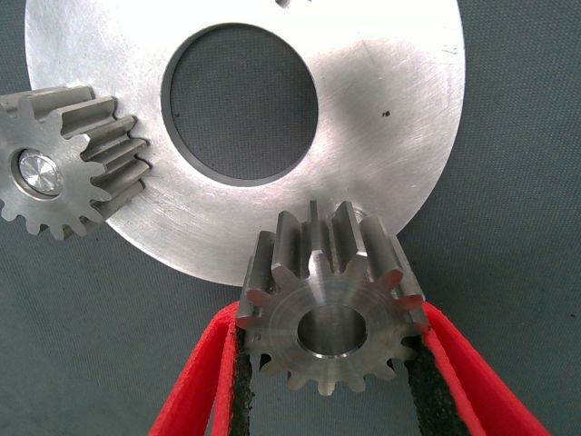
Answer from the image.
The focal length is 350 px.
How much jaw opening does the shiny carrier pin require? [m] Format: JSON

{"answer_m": 0.014}

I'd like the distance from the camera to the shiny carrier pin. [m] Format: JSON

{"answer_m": 0.095}

